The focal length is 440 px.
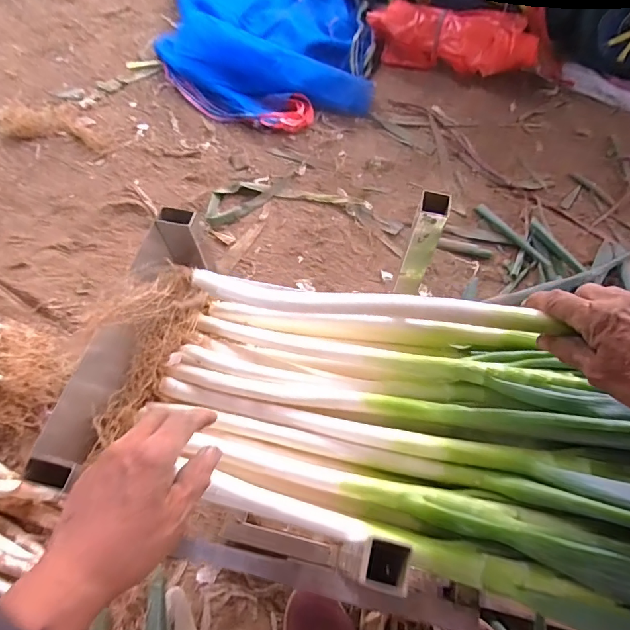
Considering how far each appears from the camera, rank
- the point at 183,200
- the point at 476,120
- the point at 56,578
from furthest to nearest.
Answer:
the point at 476,120 > the point at 183,200 > the point at 56,578

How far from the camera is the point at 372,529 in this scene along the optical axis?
0.415 metres

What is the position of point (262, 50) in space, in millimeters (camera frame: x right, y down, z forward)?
(-117, -590, 981)

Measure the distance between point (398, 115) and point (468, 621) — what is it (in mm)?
915

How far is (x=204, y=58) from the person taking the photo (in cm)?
100.1

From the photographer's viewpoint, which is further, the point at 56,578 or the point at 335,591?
the point at 335,591

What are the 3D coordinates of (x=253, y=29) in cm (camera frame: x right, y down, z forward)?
(-15.0, -70.1, 107.8)

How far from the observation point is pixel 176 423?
0.304 m

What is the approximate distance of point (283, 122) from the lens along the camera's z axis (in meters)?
0.945

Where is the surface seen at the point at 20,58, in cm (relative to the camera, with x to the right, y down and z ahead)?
(-68.1, -59.4, 102.7)

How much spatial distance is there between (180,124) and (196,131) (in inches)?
1.62

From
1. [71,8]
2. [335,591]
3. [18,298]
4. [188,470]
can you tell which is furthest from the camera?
[71,8]

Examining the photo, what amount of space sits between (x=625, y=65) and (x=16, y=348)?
1350mm

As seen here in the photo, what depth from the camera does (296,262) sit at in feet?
2.673

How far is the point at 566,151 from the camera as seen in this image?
923 millimetres

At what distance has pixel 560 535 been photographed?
0.369 m

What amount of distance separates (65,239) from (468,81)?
0.921 m

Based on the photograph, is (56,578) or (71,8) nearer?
(56,578)

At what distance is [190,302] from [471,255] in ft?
1.937

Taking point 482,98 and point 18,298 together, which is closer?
point 18,298

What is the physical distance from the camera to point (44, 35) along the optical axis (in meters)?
1.071

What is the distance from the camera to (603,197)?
0.870 m

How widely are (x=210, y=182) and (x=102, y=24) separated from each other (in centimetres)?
59.9
